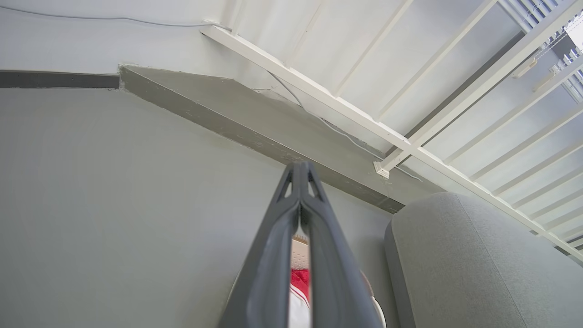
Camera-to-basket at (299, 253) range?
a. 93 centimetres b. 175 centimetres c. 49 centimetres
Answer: c. 49 centimetres
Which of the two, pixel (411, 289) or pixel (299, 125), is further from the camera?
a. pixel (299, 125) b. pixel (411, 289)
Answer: a. pixel (299, 125)
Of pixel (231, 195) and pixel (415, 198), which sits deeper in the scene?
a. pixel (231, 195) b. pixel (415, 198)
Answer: b. pixel (415, 198)
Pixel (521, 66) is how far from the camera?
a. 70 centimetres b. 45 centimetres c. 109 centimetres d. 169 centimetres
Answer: a. 70 centimetres
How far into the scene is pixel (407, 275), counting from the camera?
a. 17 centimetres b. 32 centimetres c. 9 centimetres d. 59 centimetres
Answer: d. 59 centimetres
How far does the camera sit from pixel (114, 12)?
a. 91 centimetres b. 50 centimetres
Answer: b. 50 centimetres
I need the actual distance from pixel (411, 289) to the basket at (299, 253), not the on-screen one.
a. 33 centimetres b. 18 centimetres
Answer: a. 33 centimetres
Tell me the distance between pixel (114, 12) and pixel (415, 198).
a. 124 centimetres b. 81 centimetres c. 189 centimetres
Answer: a. 124 centimetres
